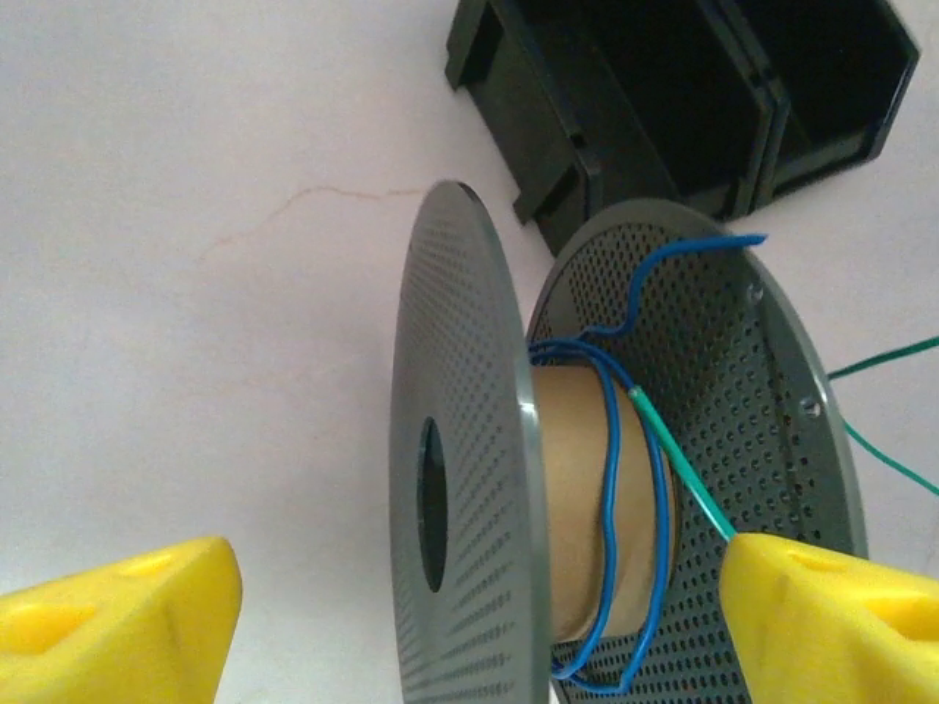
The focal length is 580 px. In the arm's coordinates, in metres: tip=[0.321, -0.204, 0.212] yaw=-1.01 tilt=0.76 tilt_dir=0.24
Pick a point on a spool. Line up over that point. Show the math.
Spool: pixel (719, 351)
Where the gripper would land: (361, 528)
Gap right in the picture ≈ 0.067 m
Gap up in the picture ≈ 0.045 m
Picture right, in the arm's axes = (cos(yaw), sin(yaw)) = (cos(-1.01), sin(-1.01)) = (0.532, -0.847)
Picture up, in the arm's axes = (-sin(yaw), cos(yaw)) = (0.847, 0.532)
Move = gap right × picture right + gap up × picture up = 0.067 × (0.532, -0.847) + 0.045 × (0.847, 0.532) = (0.074, -0.033) m
New position = tip + move = (0.321, -0.204) + (0.074, -0.033) = (0.395, -0.237) m
Distance to move = √(0.074² + (-0.033)²) = 0.081 m
Lined up already (within 0.02 m)? 0.081 ≥ 0.02, so no
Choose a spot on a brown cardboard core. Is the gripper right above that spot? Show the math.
Brown cardboard core: pixel (568, 395)
Where the gripper would land: (361, 528)
Gap right in the picture ≈ 0.046 m
Gap up in the picture ≈ 0.041 m
Picture right, in the arm's axes = (cos(yaw), sin(yaw)) = (cos(-1.01), sin(-1.01)) = (0.532, -0.847)
Picture up, in the arm's axes = (-sin(yaw), cos(yaw)) = (0.847, 0.532)
Move = gap right × picture right + gap up × picture up = 0.046 × (0.532, -0.847) + 0.041 × (0.847, 0.532) = (0.059, -0.017) m
New position = tip + move = (0.321, -0.204) + (0.059, -0.017) = (0.380, -0.221) m
Distance to move = √(0.059² + (-0.017)²) = 0.061 m
Lined up (within 0.02 m)? 0.061 ≥ 0.02, so no
